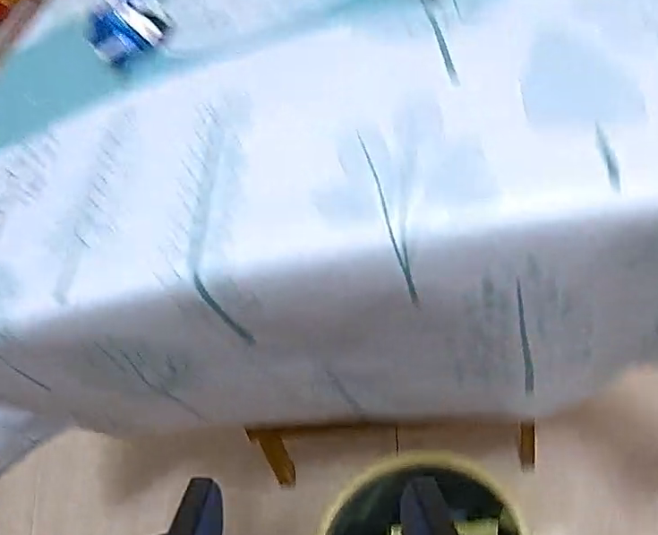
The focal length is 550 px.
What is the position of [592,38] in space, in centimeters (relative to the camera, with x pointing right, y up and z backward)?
(13.7, 12.5, -24.8)

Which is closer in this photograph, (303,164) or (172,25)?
(303,164)

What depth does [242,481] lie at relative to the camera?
2.841 ft

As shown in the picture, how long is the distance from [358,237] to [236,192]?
0.072m

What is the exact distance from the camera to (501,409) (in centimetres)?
33.3

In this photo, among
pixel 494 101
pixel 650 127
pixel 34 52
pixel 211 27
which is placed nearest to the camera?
pixel 650 127

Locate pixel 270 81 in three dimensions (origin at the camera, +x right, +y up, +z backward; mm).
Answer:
(-33, 108, -305)

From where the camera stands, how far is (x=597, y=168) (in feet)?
0.663

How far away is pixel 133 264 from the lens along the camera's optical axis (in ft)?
0.845

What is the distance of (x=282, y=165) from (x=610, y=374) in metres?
0.231

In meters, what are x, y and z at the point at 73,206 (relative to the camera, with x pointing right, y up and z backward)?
(-0.154, 0.041, -0.308)

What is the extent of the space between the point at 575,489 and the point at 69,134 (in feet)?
2.525

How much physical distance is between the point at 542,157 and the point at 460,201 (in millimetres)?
41

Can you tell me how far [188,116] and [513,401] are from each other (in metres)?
0.265

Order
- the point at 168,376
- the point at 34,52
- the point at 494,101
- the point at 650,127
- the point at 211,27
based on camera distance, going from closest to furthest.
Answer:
the point at 650,127, the point at 494,101, the point at 168,376, the point at 211,27, the point at 34,52

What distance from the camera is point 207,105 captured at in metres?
0.315

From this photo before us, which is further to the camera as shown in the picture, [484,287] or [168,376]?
[168,376]

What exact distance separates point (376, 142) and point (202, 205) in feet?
0.289

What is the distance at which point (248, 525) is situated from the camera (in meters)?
0.817

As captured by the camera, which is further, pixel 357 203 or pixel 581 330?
pixel 581 330

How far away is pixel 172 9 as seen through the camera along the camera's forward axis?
43.0 centimetres

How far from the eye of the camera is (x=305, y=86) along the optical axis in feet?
0.958

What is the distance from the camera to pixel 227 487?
86.6 centimetres
